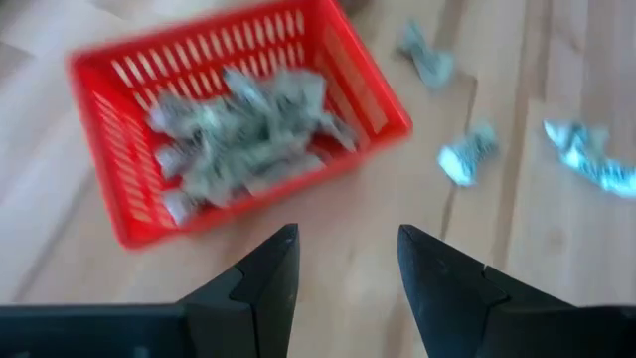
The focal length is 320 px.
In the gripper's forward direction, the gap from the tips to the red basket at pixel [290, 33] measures 0.138 meters.
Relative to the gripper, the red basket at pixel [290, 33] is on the left.
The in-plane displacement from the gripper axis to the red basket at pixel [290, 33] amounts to 0.031 meters to the left and 0.076 meters up.
